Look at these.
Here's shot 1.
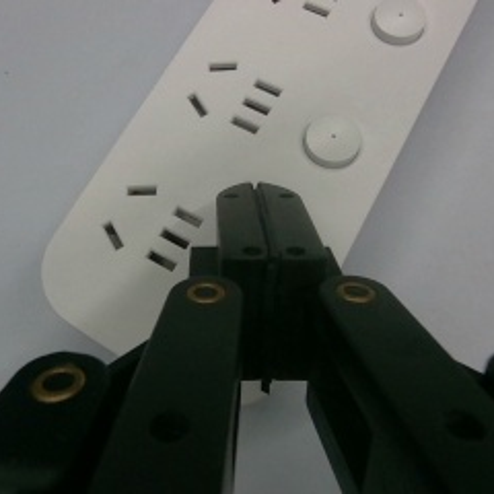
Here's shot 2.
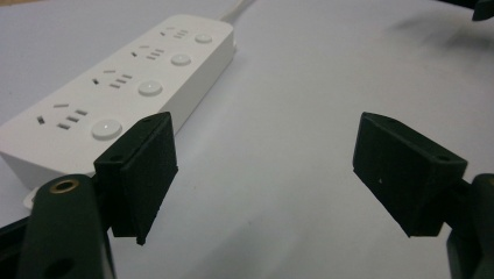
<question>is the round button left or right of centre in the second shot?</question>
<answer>left</answer>
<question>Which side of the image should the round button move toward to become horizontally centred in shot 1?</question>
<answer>left</answer>
